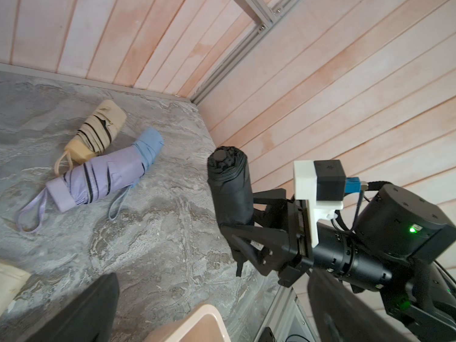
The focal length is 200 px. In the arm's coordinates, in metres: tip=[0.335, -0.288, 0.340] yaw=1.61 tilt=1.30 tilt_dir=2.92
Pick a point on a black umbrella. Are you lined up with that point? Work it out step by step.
Black umbrella: at (229, 183)
Spot straight below the gripper: (51, 330)
Gap right in the picture ~ 0.065 m
Gap up in the picture ~ 0.110 m
Picture right, in the arm's axes = (cos(yaw), sin(yaw)) = (cos(1.61), sin(1.61)) = (-0.039, 0.999)
Picture up, in the arm's axes = (-sin(yaw), cos(yaw)) = (-0.999, -0.039)
Move = gap right * picture right + gap up * picture up = 0.065 * (-0.039, 0.999) + 0.110 * (-0.999, -0.039) = (-0.112, 0.061) m
Target = tip + move = (0.335, -0.288) + (-0.112, 0.061) = (0.223, -0.227) m
Length of the move = sqrt((-0.112)**2 + 0.061**2) = 0.128 m
Lined up (within 0.02 m)? 0.128 >= 0.02, so no
